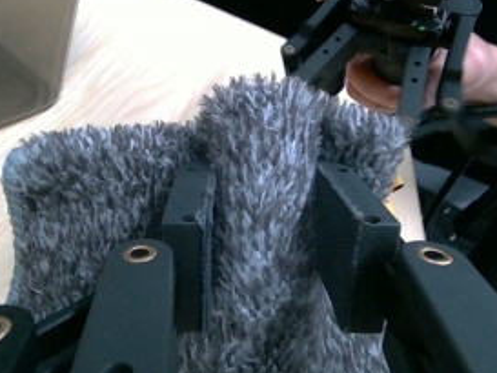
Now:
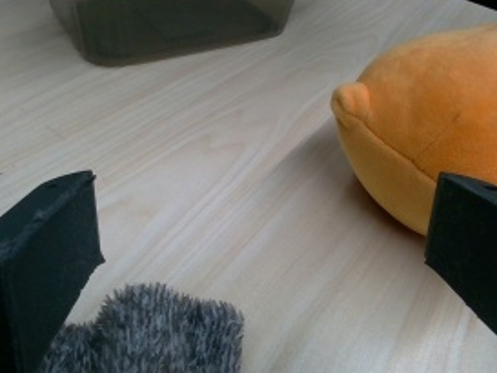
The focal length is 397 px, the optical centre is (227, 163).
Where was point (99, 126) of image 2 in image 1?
out of view
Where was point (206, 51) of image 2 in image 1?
out of view
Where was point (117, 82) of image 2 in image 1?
out of view
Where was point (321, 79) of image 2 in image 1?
hidden
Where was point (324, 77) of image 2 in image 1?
hidden
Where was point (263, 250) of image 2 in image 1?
out of view
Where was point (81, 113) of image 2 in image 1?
out of view
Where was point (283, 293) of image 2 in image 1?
out of view
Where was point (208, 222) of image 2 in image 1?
out of view
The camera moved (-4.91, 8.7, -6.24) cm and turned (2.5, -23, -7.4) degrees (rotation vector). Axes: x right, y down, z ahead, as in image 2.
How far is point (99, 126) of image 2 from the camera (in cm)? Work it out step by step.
Match in image 1: out of view, so can't triangulate
Depth by eye ~ 25.8 cm
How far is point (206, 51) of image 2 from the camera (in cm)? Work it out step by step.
Match in image 1: out of view, so can't triangulate
Depth by eye ~ 34.1 cm
